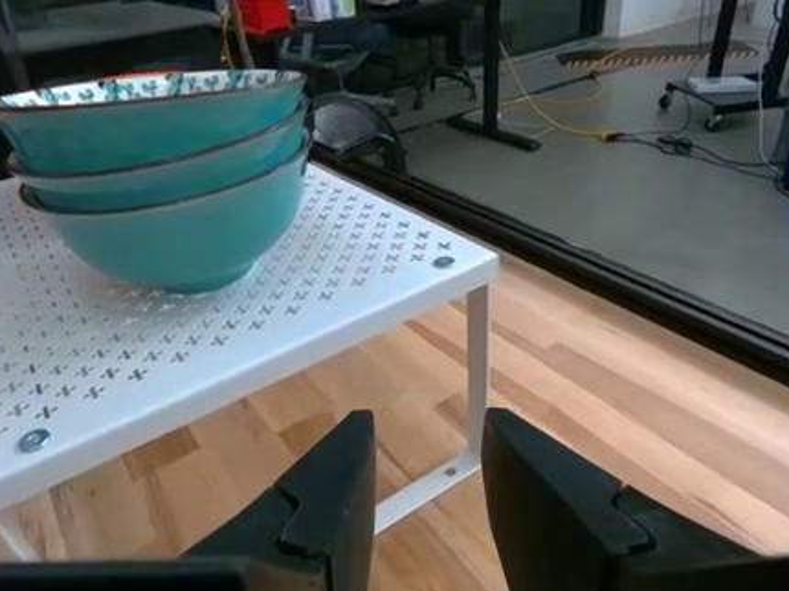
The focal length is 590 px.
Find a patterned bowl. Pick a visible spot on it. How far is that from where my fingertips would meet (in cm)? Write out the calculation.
Where the fingertips would meet: at (437, 432), depth ≈ 10.9 cm
Patterned bowl: at (180, 246), depth ≈ 22.2 cm
Ahead = object depth − fingertip depth = 22.2 − 10.9 = 11.3 cm
Right of the fingertips ≈ -8.6 cm
Down from the fingertips ≈ -5.1 cm
Straight-line distance = √(ahead² + right² + down²) = √(11.3² + (-8.6)² + (-5.1)²) = 15.1 cm
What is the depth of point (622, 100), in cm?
367.4
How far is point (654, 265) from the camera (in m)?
2.122
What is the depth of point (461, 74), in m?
3.671
